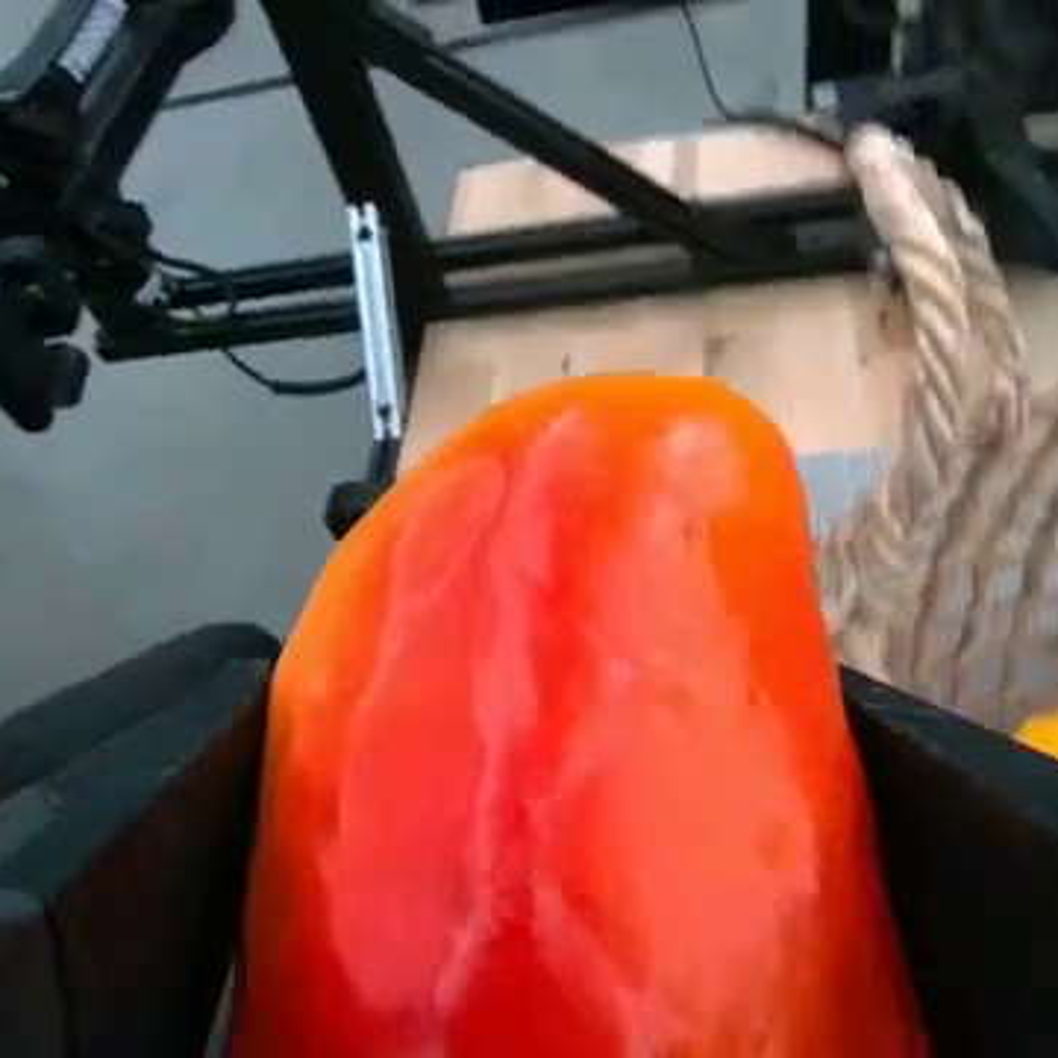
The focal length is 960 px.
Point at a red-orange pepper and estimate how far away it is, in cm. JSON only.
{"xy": [568, 880], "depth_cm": 7.0}
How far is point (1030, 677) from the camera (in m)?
0.419
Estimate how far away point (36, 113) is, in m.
0.627
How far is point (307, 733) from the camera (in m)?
0.084
